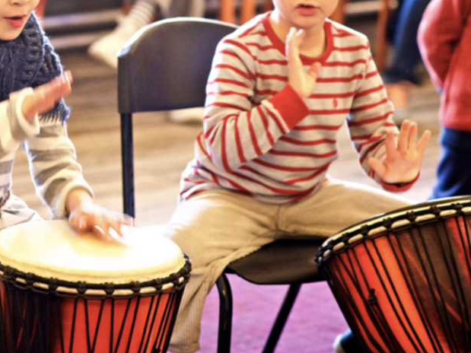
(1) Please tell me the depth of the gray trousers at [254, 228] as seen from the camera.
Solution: 2.07 m
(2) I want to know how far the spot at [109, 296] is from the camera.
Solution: 1.72 m
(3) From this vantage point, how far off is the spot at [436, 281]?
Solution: 1.83 m
